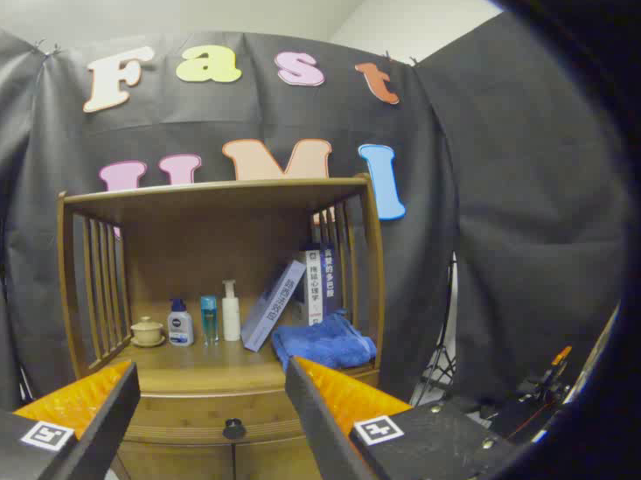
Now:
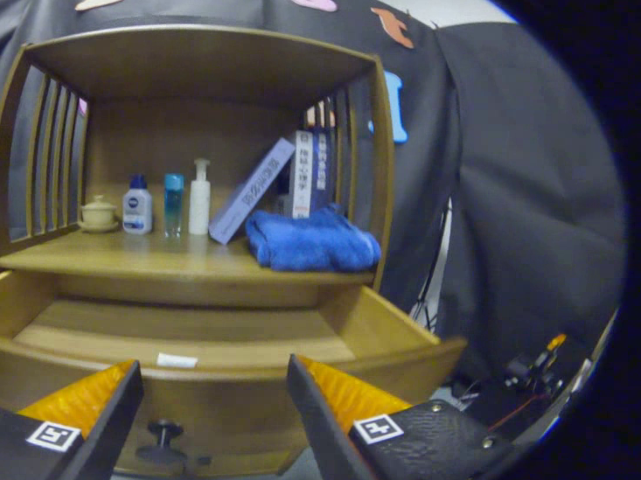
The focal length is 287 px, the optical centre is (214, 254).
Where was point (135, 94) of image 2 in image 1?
[162, 220]
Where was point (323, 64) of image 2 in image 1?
[321, 192]
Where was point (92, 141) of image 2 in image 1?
[129, 263]
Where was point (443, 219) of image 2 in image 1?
[450, 272]
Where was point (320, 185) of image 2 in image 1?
[329, 294]
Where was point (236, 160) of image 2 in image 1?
[257, 272]
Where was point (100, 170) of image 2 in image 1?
[141, 290]
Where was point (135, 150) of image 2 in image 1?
[170, 270]
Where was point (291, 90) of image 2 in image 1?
[296, 207]
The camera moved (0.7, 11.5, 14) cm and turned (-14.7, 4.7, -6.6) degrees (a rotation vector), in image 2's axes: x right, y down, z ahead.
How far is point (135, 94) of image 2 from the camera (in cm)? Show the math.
In image 1: (162, 220)
Lens distortion: too large to triangulate
Depth: about 54.6 cm
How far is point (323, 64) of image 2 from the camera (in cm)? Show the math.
In image 1: (321, 192)
Lens distortion: too large to triangulate
Depth: about 34.4 cm
